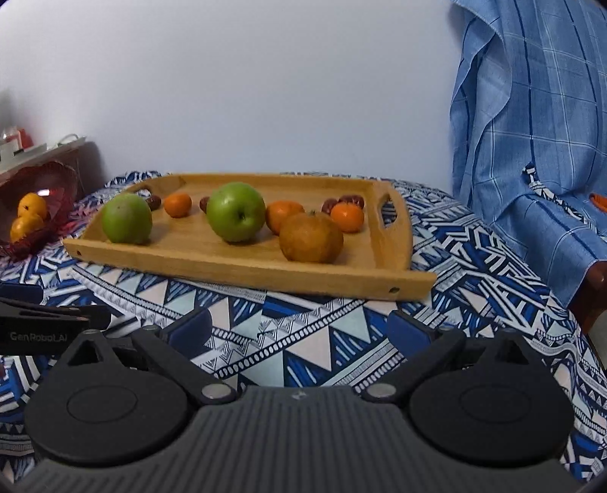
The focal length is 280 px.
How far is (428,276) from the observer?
0.195 meters

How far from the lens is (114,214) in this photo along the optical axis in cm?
23.5

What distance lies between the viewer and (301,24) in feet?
1.540

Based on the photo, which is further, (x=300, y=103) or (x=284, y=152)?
(x=284, y=152)

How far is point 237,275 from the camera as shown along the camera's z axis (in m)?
0.215

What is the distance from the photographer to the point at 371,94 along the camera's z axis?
538mm

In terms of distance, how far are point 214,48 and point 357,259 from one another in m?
0.561

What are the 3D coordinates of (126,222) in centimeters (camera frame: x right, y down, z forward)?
(-16.9, -1.9, 24.0)

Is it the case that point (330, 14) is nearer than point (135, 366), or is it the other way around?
point (135, 366)

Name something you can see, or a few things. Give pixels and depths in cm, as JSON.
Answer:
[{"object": "wooden tray", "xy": [243, 266], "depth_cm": 20.9}, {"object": "brown pear", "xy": [311, 238], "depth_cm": 21.2}]

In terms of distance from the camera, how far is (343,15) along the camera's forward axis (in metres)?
0.453

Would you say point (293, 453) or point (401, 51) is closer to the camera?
point (293, 453)

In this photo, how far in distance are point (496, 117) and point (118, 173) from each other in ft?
2.983

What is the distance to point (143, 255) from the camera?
22.3 cm

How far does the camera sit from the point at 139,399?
4.8 centimetres

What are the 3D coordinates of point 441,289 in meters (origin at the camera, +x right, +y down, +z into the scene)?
(0.126, 0.042, 0.228)

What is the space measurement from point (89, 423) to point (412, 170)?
2.240 feet

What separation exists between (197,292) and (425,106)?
59.3 cm
